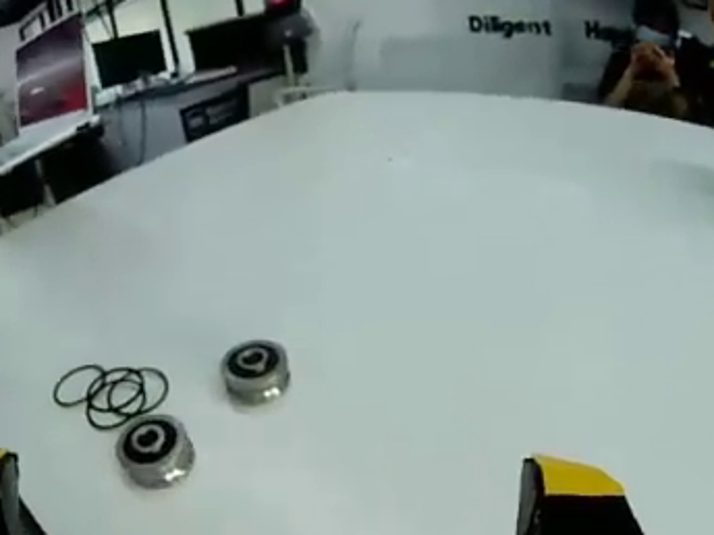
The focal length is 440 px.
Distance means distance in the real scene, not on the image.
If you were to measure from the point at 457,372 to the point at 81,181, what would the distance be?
294.4cm

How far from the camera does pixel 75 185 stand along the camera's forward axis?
249.0cm

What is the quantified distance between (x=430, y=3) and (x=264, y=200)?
7.246ft

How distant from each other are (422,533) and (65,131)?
0.830 meters

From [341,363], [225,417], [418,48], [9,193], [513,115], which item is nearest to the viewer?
[225,417]

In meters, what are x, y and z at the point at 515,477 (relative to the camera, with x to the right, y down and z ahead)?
(0.085, 0.105, 0.195)

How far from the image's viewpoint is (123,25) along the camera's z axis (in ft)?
11.775

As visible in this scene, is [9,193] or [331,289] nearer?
[331,289]

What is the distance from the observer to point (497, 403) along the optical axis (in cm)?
23.9

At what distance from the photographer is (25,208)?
9.287 ft

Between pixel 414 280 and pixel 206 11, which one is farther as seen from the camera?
pixel 206 11

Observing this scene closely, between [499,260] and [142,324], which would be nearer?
[142,324]

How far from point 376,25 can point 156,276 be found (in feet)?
7.747

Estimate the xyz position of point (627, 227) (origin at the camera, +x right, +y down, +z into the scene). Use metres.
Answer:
(0.292, -0.037, 0.401)

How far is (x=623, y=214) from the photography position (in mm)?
426

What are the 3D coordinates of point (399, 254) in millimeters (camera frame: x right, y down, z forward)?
(38, -12, 394)

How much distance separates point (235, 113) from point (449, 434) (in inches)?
92.79

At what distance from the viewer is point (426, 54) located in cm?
227.9

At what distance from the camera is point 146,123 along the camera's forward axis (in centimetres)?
207.9

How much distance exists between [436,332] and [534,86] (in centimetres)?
247.1

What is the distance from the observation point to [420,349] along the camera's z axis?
0.285 meters

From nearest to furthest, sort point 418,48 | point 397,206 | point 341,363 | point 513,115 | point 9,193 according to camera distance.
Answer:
point 341,363 < point 397,206 < point 513,115 < point 418,48 < point 9,193

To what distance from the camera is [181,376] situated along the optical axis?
27.0 centimetres
